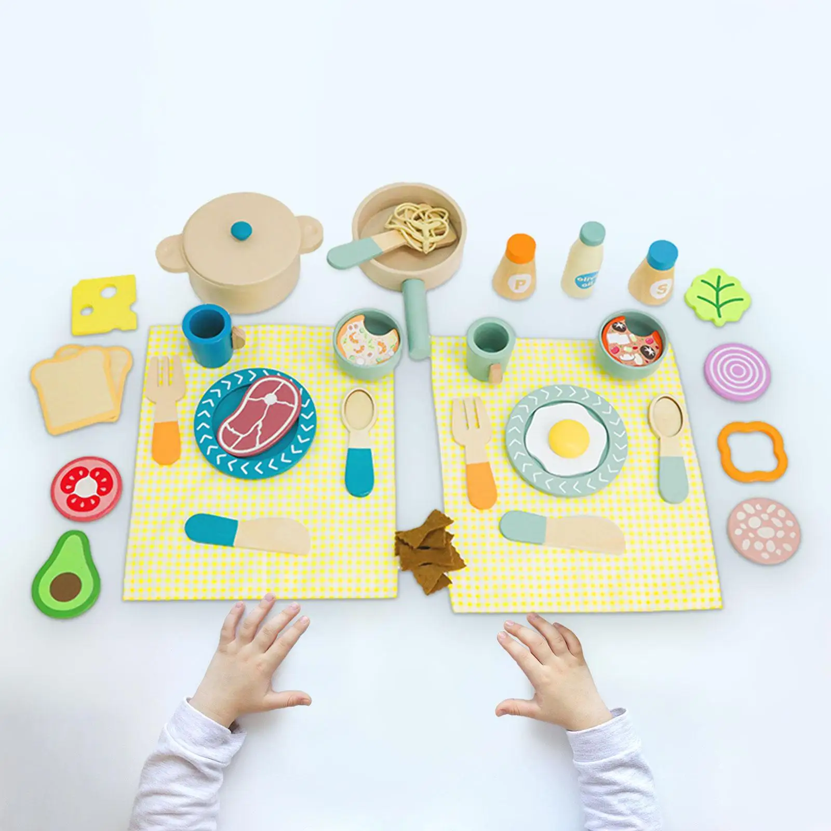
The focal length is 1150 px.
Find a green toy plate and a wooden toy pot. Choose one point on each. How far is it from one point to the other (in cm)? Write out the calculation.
Green toy plate: at (540, 472), depth ≈ 106.1 cm
Wooden toy pot: at (409, 259), depth ≈ 115.1 cm
Offset in the image plane ≈ 24.0 cm
Depth offset = 115.1 - 106.1 = 9.0 cm
Distance = √(offset in the image plane² + depth offset²) = √(24.0² + 9.0²) = 25.6 cm
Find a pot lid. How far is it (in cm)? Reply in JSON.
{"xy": [241, 239], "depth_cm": 108.3}
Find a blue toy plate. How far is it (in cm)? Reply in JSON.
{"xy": [226, 406], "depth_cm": 108.2}
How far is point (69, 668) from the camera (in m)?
1.011
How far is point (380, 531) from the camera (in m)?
1.050
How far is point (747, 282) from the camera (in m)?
1.189
